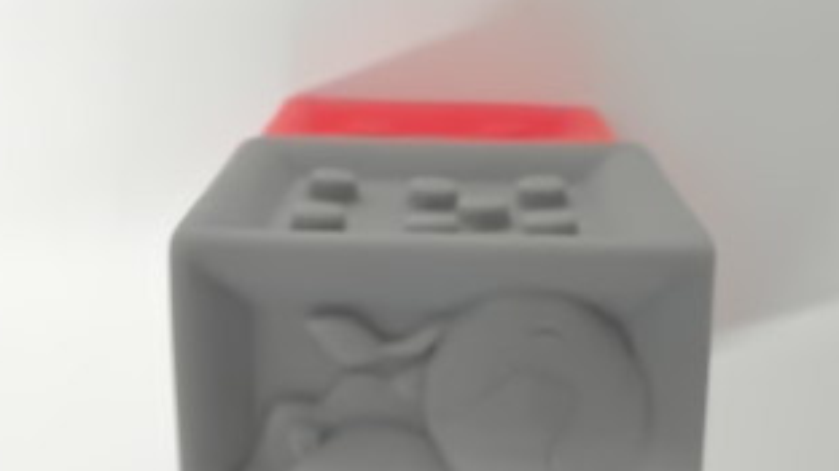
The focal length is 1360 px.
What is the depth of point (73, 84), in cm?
23.1
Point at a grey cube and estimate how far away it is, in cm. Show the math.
Pixel: (442, 340)
Edge pixels: (181, 429), (703, 429)
Apparent size = 703 - 181 = 522 px
Actual size ≈ 5.2 cm
Depth = focal length · actual size / apparent size = 1360 · 5.2 / 522 = 13.5 cm
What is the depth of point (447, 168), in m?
0.173
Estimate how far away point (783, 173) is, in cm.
23.5
